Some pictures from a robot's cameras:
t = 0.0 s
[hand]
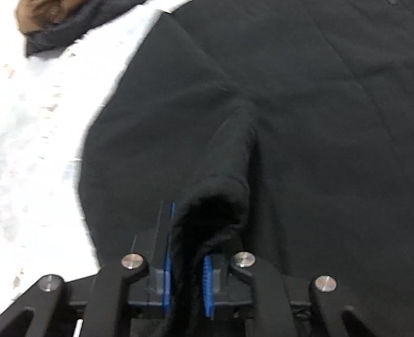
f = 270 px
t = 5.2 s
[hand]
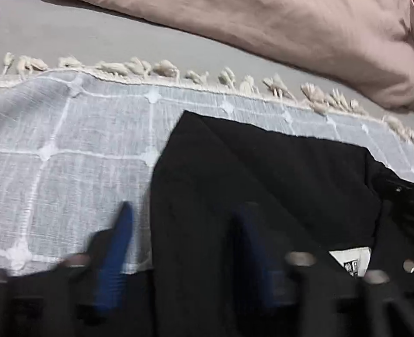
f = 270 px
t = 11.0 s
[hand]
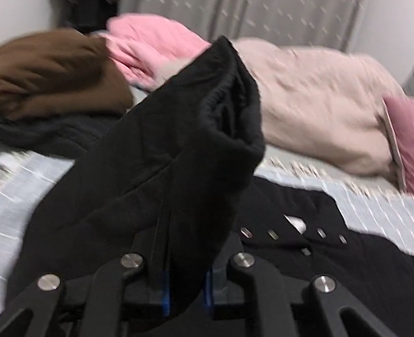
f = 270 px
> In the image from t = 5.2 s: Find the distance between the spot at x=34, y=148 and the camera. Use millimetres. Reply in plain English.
The camera is 139 millimeters from the spot at x=34, y=148.
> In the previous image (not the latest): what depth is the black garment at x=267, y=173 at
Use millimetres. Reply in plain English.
Looks like 173 millimeters.
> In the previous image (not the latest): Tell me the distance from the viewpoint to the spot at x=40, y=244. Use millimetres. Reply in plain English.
106 millimeters.
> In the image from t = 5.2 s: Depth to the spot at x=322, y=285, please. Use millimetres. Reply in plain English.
It's roughly 70 millimeters from the lens.
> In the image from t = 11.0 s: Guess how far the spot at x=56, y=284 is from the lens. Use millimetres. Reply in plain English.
Its depth is about 65 millimeters.
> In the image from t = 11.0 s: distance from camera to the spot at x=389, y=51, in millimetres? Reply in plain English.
About 1529 millimeters from the camera.
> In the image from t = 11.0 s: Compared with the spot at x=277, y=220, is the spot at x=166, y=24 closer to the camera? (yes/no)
no
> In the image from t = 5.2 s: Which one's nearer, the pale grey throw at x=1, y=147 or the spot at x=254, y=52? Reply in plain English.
The pale grey throw at x=1, y=147 is closer.
